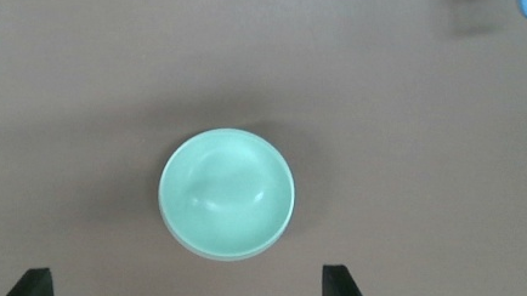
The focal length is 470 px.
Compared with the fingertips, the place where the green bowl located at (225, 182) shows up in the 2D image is higher.
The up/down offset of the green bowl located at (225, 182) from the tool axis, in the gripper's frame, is 2.5 in down.
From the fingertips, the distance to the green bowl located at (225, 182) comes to 13.7 in.
